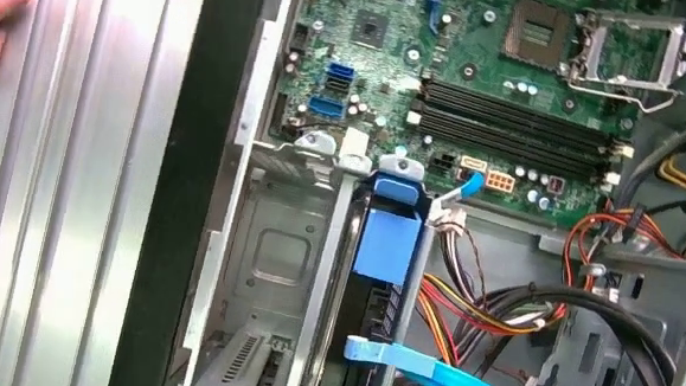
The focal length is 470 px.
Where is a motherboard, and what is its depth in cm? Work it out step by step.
Position in the image: (448, 62)
Edges: (301, 8), (642, 103)
Apparent span = √((642 − 301)² + (103 − 8)²) = 354 px
Real span ≈ 23.9 cm
Distance = focal length × real span / apparent span = 470 × 23.9 / 354 = 31.7 cm
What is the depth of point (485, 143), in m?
0.319
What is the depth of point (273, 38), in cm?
16.5
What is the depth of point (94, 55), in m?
0.319
